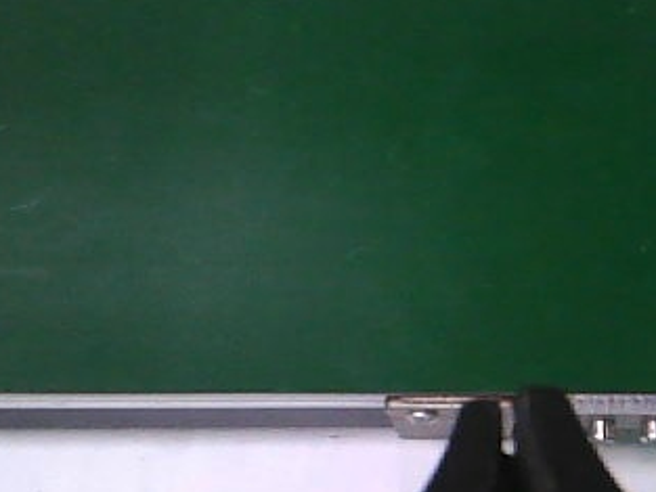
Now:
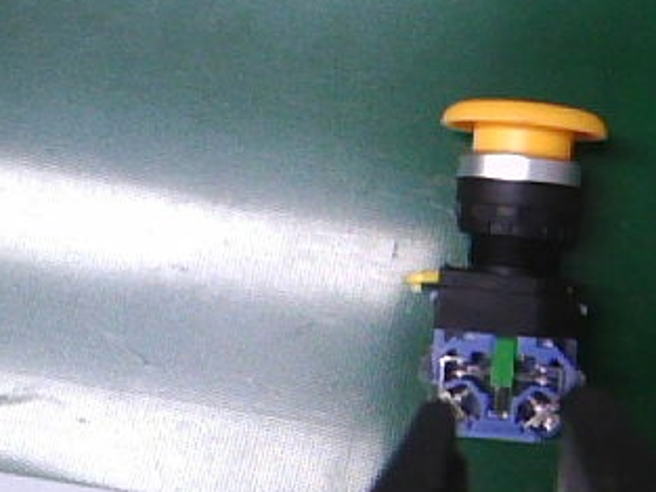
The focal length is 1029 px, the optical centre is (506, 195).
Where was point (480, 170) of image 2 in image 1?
moved
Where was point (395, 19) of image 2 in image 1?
out of view
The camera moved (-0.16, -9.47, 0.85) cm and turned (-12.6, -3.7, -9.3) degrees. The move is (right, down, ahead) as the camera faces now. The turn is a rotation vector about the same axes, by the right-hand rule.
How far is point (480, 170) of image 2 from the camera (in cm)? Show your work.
In image 1: it moved, so can't triangulate
Depth by eye ≈ 23.5 cm
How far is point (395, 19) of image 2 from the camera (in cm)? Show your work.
In image 1: out of view, so can't triangulate
Depth by eye ≈ 25.5 cm
